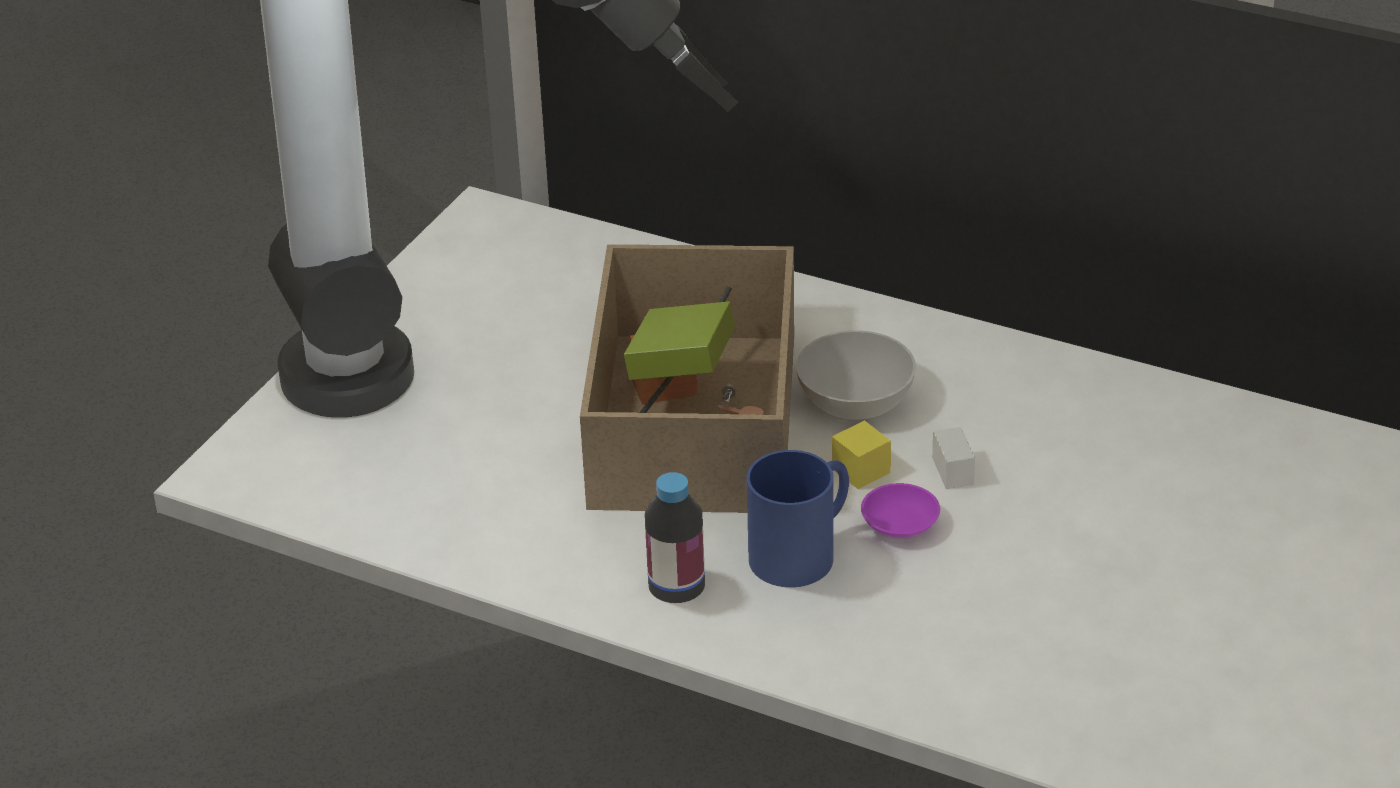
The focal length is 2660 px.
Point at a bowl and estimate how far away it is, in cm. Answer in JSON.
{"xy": [900, 510], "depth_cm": 267.2}
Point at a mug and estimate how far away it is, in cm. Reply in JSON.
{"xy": [793, 516], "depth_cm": 253.6}
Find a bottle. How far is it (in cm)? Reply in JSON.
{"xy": [674, 542], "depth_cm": 253.0}
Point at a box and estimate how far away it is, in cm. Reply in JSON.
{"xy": [679, 341], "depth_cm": 270.8}
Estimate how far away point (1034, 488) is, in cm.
270.0
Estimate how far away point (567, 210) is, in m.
3.399
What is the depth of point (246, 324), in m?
4.471
